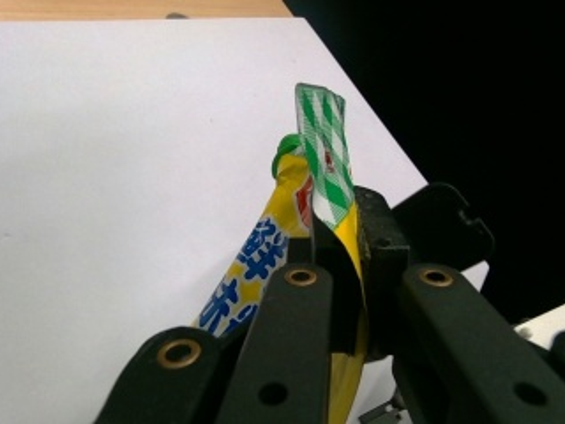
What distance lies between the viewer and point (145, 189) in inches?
12.38

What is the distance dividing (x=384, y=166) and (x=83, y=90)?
382 mm

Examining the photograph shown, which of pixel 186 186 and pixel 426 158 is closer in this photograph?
pixel 186 186

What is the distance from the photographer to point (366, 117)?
1.902ft

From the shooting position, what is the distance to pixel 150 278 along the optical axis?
0.285 meters

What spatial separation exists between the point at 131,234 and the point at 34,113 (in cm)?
11.3

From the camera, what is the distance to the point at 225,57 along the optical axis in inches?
17.66

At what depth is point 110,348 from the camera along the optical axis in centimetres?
24.9

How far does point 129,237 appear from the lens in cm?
28.9

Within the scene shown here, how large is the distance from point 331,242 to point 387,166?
491 millimetres

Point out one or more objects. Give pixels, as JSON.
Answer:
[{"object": "pouch", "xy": [262, 265]}]

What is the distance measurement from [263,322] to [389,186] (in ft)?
1.629

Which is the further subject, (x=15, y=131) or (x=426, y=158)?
(x=426, y=158)

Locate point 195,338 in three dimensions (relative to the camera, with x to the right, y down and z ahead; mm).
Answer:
(-14, 20, 63)

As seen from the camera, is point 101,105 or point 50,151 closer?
point 50,151

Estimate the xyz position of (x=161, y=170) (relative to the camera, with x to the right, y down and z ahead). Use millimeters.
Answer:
(-102, -35, 332)

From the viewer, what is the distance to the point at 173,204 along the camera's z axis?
324 mm

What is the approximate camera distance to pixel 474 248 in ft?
0.920
